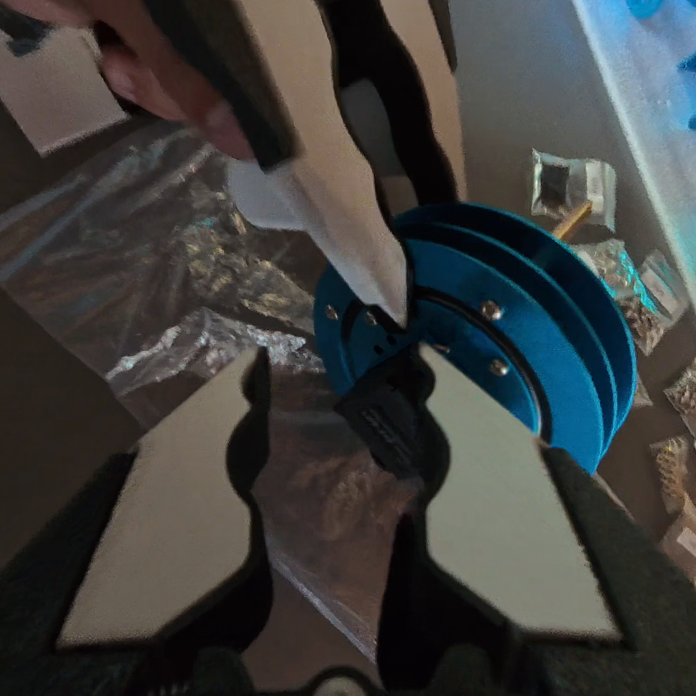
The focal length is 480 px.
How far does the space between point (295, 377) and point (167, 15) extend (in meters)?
0.148

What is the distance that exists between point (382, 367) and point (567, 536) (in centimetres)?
10.7

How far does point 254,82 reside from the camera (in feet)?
0.398

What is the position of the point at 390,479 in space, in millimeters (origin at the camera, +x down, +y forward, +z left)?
(67, 236, -21)

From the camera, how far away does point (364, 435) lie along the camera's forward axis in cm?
18.2

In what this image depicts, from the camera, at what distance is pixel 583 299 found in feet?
0.499

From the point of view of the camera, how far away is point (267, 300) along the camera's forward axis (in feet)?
0.783

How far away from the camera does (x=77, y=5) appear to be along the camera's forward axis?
6.33 inches

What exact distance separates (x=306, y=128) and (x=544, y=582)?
0.381ft

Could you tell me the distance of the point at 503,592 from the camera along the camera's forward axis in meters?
0.064

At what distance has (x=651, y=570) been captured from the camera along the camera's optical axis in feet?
0.221

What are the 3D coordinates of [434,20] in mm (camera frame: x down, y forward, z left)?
(-100, 163, -27)

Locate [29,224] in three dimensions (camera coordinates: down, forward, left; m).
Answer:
(-0.052, 0.217, 0.139)

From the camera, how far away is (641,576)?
0.066 meters

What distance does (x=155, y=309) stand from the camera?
0.224 m
